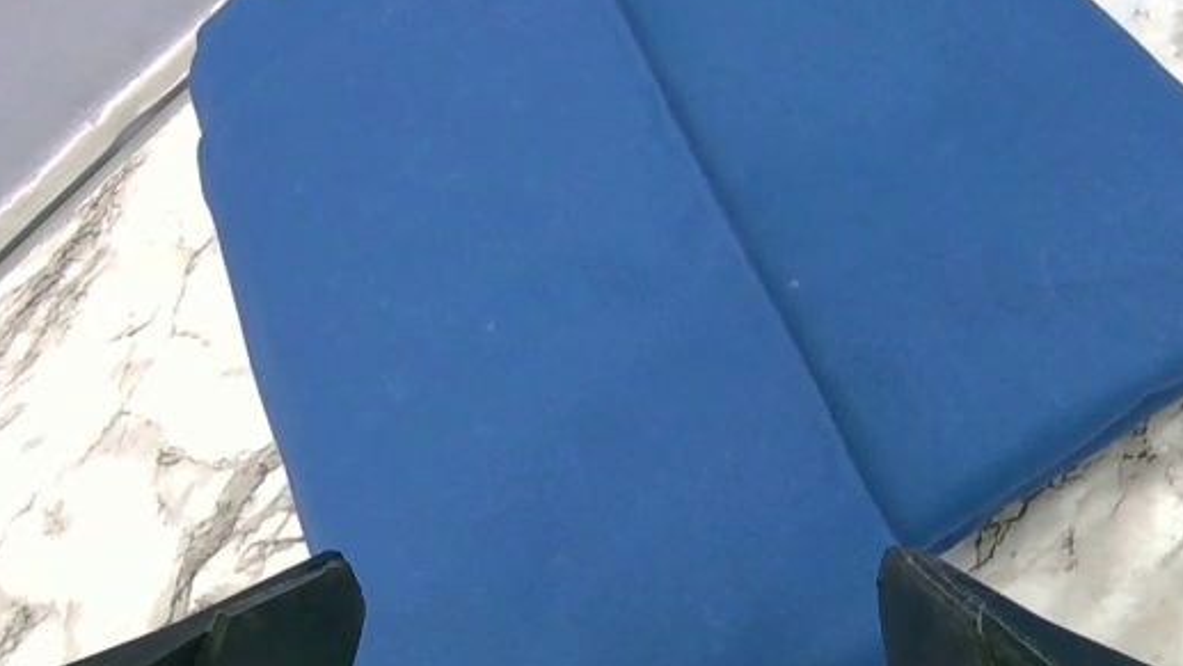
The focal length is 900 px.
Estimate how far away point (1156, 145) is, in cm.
22.5
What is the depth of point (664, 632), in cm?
21.7
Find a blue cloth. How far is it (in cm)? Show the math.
Location: (694, 248)
Endpoints: (285, 455), (1160, 69)
Size in pixels = √((1160 − 285)² + (455 − 69)²) = 956 px
Real size ≈ 27.3 cm
Depth = focal length × real size / size in pixels = 900 × 27.3 / 956 = 25.7 cm
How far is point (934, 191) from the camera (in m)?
0.24
